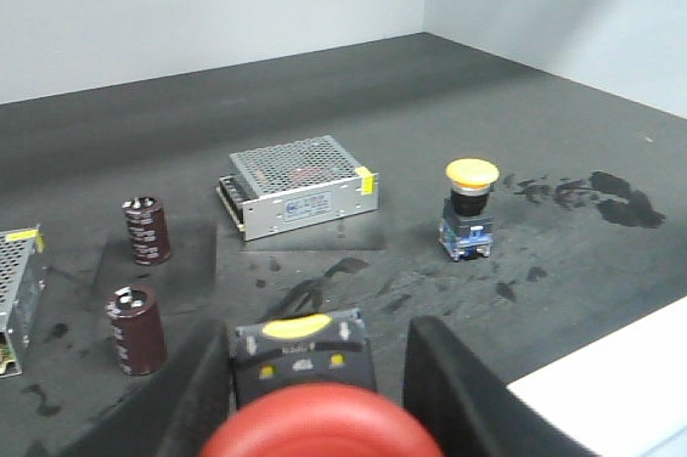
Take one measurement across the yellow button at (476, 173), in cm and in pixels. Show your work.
True size ≈ 4.0 cm
Opposite edges: (446, 173), (499, 173)
Size in pixels = 499 − 446 = 53 px
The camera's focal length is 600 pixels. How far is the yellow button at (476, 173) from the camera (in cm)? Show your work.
Depth = focal length × true size ÷ size in pixels = 600 × 4.0 ÷ 53 = 45.3 cm
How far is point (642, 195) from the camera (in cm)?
58.3
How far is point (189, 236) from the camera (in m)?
0.538
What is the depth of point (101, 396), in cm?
38.0
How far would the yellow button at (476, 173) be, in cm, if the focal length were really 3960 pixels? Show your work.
Depth = focal length × true size ÷ size in pixels = 3960 × 4.0 ÷ 53 = 298.9 cm
